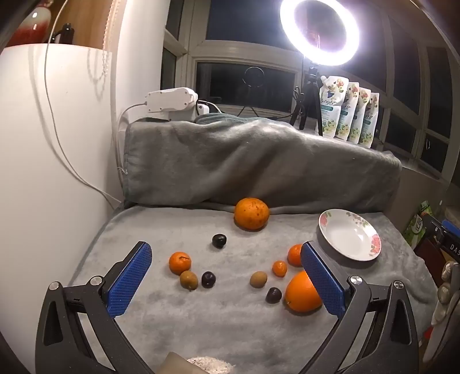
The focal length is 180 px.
The white floral plate seen at (349, 234) would end up on which side, left or right, if the picture were turned through 180°?
Left
Is the white floral plate seen at (349, 234) closer to the image's right edge than to its left edge?
Yes
